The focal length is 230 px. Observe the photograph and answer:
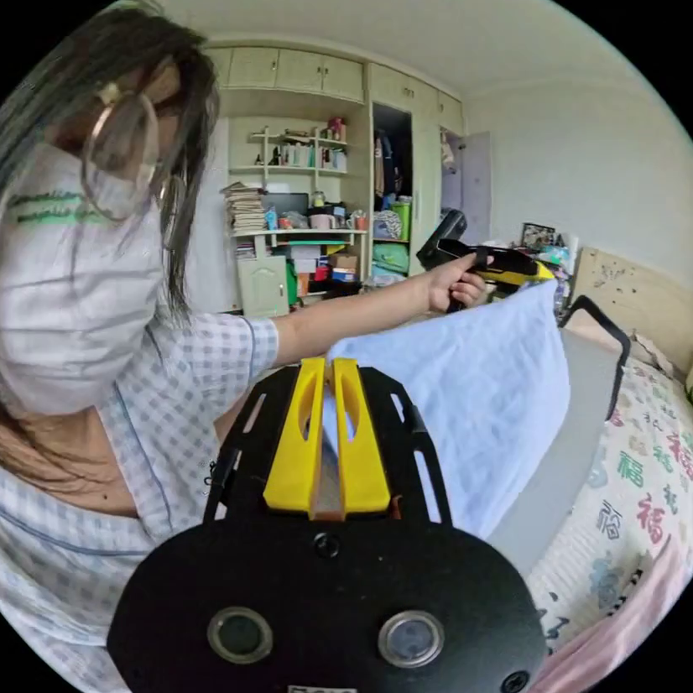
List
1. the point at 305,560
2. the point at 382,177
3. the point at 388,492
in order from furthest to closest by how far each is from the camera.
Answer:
the point at 382,177 → the point at 388,492 → the point at 305,560

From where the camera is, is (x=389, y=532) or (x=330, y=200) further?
(x=330, y=200)

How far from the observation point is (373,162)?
208.5 cm

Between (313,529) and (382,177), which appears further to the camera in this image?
(382,177)

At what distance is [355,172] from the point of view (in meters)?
2.329

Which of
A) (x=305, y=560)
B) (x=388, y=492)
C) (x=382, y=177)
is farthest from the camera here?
(x=382, y=177)

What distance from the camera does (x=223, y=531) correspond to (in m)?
0.040

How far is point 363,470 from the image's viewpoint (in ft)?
0.210

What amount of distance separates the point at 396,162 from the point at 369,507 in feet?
10.489

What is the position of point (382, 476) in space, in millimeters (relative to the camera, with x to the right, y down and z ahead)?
(11, 38, 62)

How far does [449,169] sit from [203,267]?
3458 millimetres

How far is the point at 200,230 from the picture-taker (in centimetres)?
221.5

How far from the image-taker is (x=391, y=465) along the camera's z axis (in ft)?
0.217

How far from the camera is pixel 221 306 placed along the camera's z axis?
2.659 m

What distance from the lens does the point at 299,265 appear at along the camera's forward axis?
2580mm

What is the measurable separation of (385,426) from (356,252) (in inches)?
107.32

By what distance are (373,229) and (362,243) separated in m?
0.221

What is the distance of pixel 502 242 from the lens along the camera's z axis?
7.752ft

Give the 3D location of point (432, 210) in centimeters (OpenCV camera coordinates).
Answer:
(105.6, -165.8, 252.3)

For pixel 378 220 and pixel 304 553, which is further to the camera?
pixel 378 220

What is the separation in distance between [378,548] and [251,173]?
3.178 meters

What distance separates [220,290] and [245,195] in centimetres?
123.5

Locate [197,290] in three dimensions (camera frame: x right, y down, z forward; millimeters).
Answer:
(-1771, -696, 2448)
